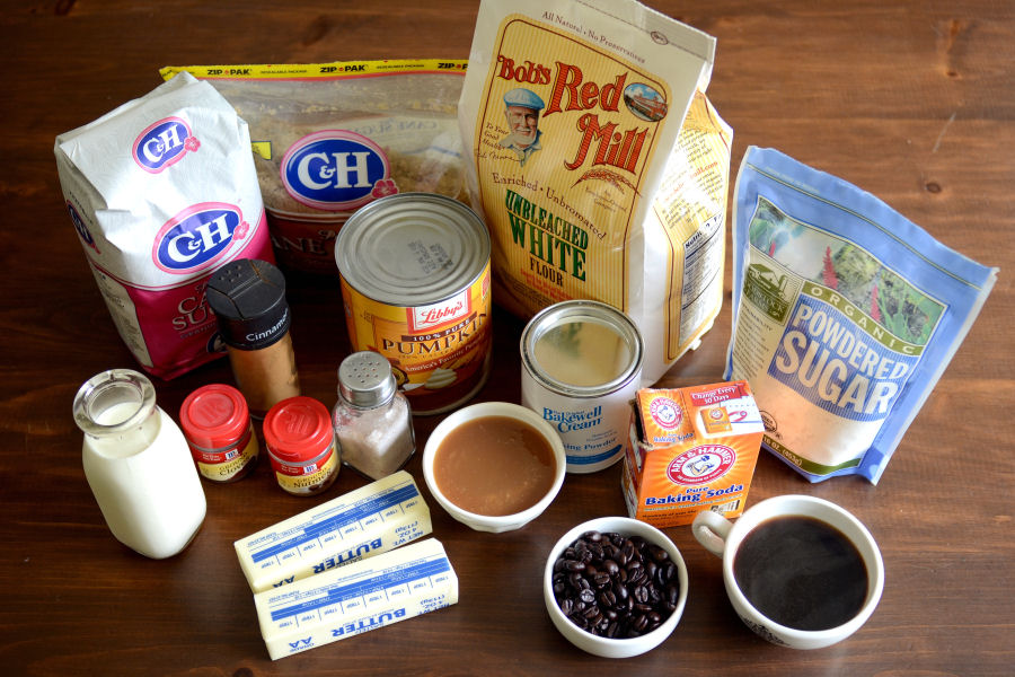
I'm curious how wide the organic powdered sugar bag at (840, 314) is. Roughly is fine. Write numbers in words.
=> sixteen centimetres
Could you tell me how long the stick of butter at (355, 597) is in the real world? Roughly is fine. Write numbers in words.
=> twelve centimetres
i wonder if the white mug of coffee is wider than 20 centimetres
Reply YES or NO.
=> NO
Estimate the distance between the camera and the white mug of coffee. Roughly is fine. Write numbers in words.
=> ninety-three centimetres
